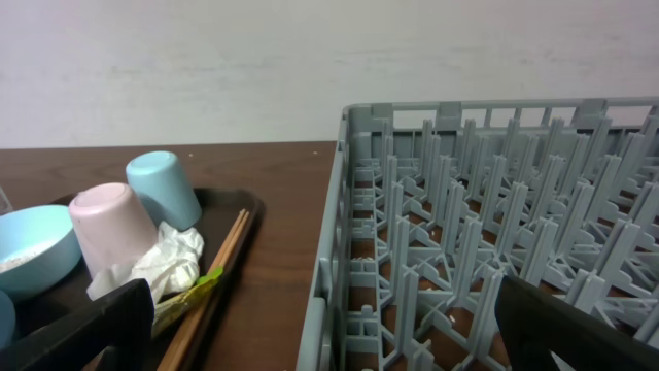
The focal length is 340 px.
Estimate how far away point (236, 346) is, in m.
0.268
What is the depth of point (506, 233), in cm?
31.3
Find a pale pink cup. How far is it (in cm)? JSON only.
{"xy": [113, 225], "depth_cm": 30.7}
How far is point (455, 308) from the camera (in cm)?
27.5
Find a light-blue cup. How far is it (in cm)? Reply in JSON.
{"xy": [157, 176], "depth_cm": 36.7}
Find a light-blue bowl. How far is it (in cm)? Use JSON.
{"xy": [35, 227], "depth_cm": 37.9}
